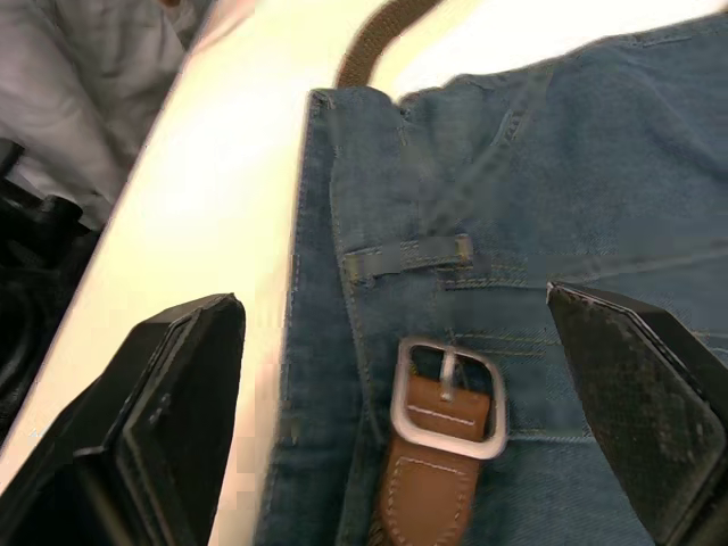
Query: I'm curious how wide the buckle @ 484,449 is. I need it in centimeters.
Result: 3.4 cm
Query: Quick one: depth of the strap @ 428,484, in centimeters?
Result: 12.6 cm or so.
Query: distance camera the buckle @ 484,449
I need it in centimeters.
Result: The depth is 12.6 cm.
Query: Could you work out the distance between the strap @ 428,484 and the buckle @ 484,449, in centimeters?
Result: The distance is about 1.8 cm.
